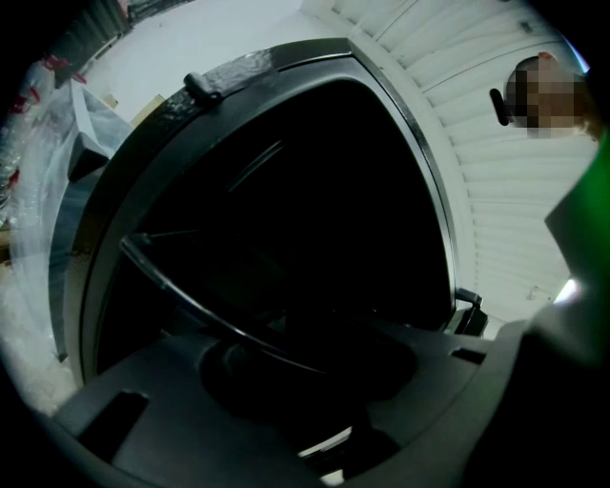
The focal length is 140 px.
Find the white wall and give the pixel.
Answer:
(504, 209)

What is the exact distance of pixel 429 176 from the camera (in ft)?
0.263

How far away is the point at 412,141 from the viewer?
0.070 m

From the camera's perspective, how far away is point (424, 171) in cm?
7.8

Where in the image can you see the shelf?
(200, 309)
